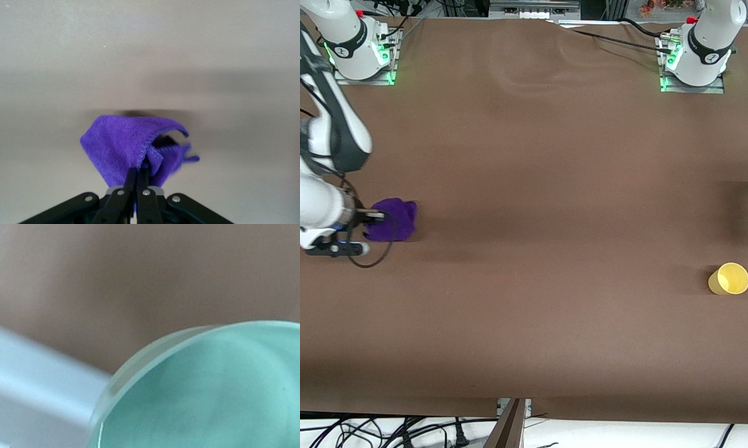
> Please identify which of pixel (64, 268) and pixel (276, 332) is nearest the camera. Use a full sentence.
From the camera's viewpoint, the closer of pixel (64, 268) and pixel (276, 332) is pixel (276, 332).
> what is distance of pixel (0, 407) to the camera
Use a full sentence.
The distance from the camera to pixel (0, 407) is 35.3 cm.
> Does pixel (40, 322) sit beyond the 50 cm mark from the camera? (yes/no)
No.
> Say the depth of pixel (33, 280). Use a full sentence.
As far as I can tell, pixel (33, 280) is 32.7 cm from the camera.
